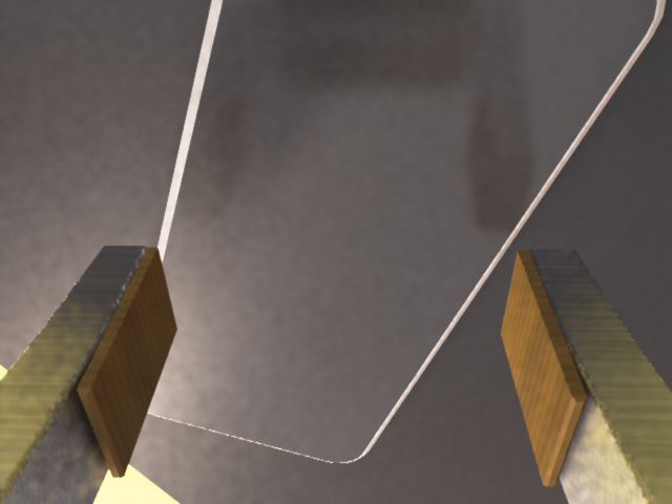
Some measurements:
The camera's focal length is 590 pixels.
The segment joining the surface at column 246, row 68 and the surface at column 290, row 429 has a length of 10.5 cm.
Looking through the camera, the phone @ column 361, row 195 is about 12.0 cm away.
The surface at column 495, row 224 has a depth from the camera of 12.3 cm.
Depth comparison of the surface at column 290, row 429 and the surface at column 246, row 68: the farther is the surface at column 290, row 429.
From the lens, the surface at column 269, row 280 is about 13.6 cm away.
